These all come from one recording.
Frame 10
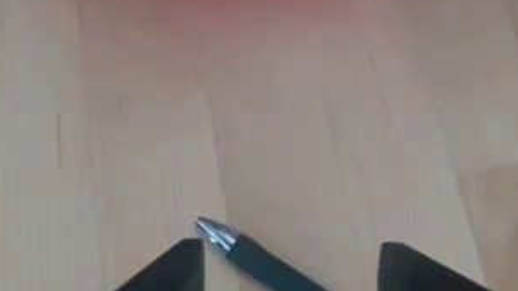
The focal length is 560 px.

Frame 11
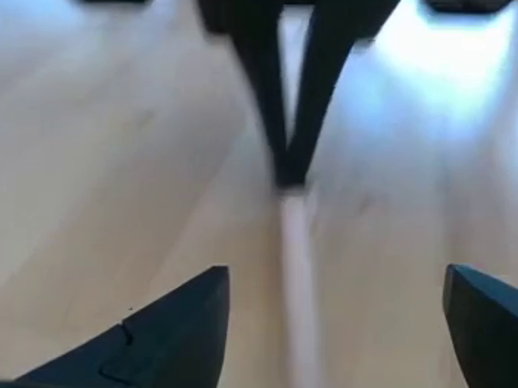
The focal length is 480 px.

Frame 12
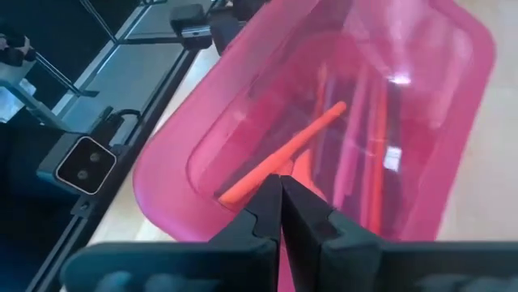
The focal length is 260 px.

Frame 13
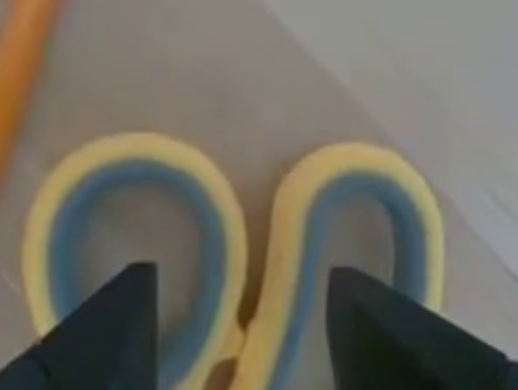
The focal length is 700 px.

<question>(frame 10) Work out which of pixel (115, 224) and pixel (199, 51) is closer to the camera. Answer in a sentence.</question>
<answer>Pixel (115, 224) sits closer.</answer>
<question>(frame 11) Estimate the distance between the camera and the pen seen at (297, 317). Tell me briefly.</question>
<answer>About 15.5 cm.</answer>
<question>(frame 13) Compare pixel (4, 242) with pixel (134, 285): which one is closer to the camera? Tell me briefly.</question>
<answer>Pixel (134, 285), by the look of it.</answer>
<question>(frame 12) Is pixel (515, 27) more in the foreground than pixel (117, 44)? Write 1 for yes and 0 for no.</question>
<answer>1</answer>
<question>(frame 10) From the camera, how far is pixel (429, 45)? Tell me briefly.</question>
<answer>About 24.5 cm.</answer>
